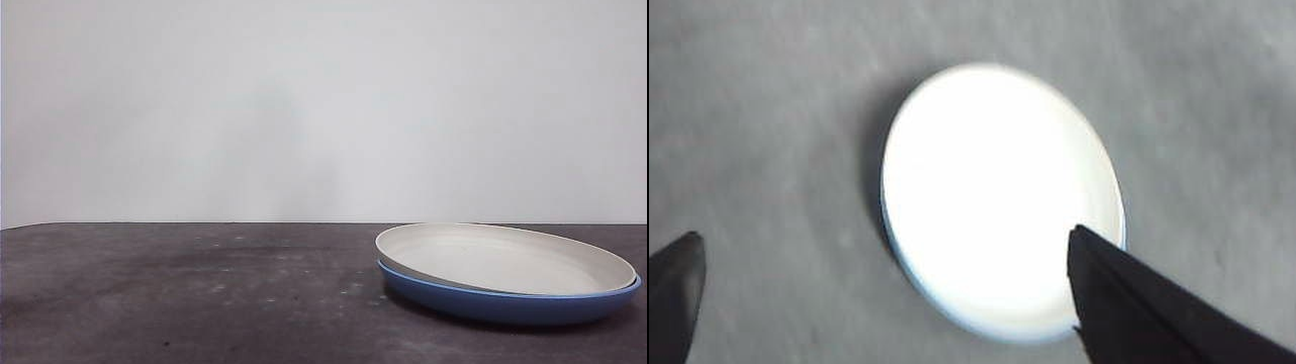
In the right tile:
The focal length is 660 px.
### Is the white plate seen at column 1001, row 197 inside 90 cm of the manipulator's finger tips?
yes

